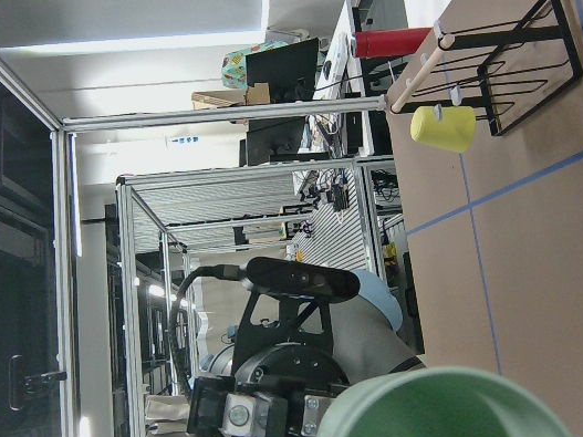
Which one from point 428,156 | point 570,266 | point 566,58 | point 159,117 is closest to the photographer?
point 566,58

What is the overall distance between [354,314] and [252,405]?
0.230 metres

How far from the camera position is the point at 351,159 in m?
2.096

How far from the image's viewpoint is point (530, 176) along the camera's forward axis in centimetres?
81.5

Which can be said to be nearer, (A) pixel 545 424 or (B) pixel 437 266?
(A) pixel 545 424

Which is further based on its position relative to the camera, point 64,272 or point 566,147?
point 64,272

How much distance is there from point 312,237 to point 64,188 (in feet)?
6.862

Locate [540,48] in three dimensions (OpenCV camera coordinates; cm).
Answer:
(36.4, -25.0, 75.2)

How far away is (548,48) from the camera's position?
734 mm

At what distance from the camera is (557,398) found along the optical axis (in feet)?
2.664

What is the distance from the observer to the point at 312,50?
7.166ft

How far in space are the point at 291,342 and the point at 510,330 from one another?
2.259ft

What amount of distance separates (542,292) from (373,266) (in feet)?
3.976

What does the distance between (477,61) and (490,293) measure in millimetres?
437

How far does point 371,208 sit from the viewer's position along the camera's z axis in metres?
2.070

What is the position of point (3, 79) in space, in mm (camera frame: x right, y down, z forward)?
(-585, -284, 1018)

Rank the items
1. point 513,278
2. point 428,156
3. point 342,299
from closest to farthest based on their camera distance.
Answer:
1. point 342,299
2. point 513,278
3. point 428,156

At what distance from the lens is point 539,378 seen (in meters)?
0.855

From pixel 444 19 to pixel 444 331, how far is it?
705 mm

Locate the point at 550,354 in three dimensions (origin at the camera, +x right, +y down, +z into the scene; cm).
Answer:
(40.7, 21.4, 81.5)

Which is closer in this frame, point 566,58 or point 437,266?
point 566,58

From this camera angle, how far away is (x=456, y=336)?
1.169 m

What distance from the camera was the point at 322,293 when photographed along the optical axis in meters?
0.386
